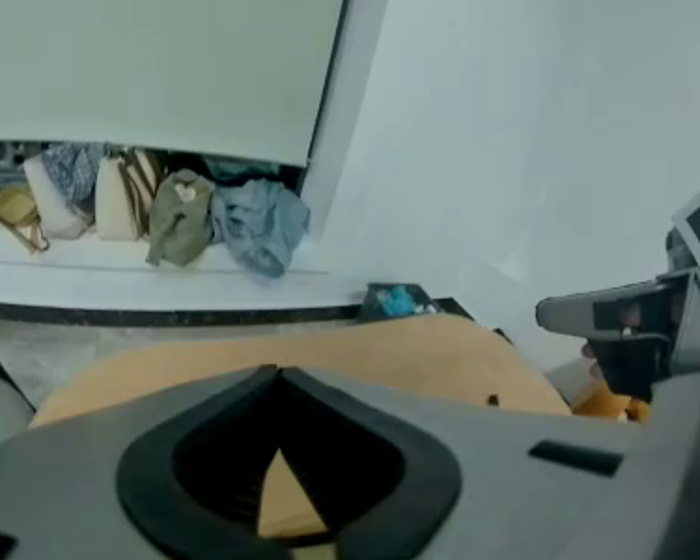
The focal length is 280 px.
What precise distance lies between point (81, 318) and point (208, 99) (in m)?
0.881

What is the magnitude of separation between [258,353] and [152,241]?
44.5 cm

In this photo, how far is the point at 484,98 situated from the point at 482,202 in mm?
460

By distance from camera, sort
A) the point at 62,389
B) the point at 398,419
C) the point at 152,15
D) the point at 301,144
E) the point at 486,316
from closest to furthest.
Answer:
the point at 398,419 < the point at 62,389 < the point at 152,15 < the point at 301,144 < the point at 486,316

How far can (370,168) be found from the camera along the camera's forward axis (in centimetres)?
86.7

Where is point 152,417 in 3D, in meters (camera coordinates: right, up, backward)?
(-0.052, -0.041, -0.064)

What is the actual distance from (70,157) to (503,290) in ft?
6.344

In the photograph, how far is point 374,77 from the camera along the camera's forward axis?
690mm

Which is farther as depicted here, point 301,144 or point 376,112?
point 301,144

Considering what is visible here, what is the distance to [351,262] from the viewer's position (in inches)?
42.29

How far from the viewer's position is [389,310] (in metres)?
1.023

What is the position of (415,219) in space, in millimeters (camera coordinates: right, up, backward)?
(256, 228, -1093)

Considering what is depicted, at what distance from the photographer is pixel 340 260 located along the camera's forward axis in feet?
3.433

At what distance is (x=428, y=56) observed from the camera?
0.725 metres

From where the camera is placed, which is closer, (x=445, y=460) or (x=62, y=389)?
(x=445, y=460)

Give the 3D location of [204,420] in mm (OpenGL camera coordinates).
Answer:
(-37, -40, -68)

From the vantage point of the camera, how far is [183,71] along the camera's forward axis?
1.949 ft

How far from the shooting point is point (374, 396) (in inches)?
3.62

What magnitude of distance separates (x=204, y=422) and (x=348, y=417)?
0.129 ft

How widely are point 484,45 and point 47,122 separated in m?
1.489

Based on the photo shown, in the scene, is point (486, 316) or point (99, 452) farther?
point (486, 316)

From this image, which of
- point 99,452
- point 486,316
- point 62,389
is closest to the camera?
point 99,452

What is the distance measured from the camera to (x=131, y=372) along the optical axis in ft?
1.105
